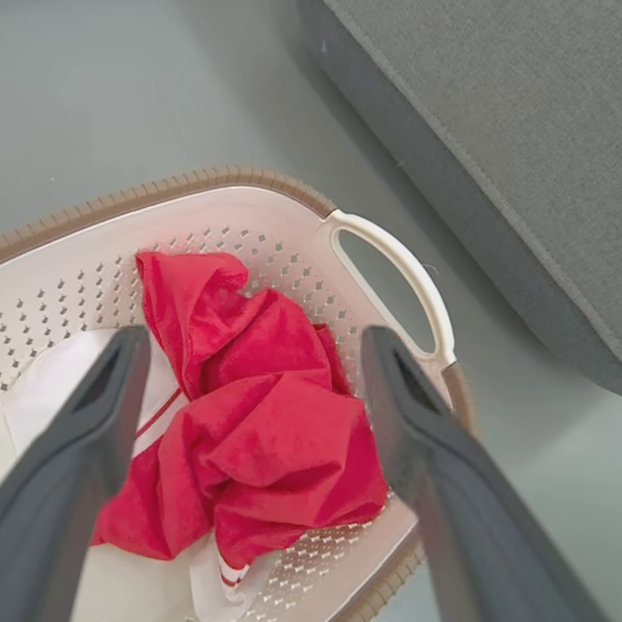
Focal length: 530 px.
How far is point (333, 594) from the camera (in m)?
0.219
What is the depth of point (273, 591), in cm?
25.8
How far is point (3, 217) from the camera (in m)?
0.359
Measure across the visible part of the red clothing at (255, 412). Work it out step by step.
Physical size ≈ 14.6 cm
Endpoints: (232, 565), (275, 290)
Apparent size = sqrt((275 - 232)^2 + (565 - 290)^2) = 278 px
